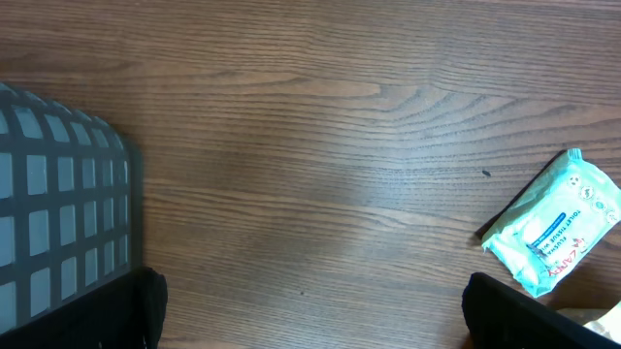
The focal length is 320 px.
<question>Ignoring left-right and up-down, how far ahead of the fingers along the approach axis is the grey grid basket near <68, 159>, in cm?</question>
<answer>12.6 cm.</answer>
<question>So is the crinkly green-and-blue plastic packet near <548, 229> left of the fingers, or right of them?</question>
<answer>Right.</answer>
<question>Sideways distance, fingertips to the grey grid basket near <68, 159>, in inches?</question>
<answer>Left 6.6 in.</answer>
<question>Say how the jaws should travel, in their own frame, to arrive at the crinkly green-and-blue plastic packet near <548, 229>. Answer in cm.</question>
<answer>Right 21.2 cm, down 9.3 cm, forward 15.8 cm.</answer>
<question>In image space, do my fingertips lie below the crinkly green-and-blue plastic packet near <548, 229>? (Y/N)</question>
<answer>Y.</answer>
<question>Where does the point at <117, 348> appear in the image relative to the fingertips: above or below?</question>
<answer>Below.</answer>
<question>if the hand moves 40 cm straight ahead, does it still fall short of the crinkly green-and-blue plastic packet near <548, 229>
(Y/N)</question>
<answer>N.</answer>
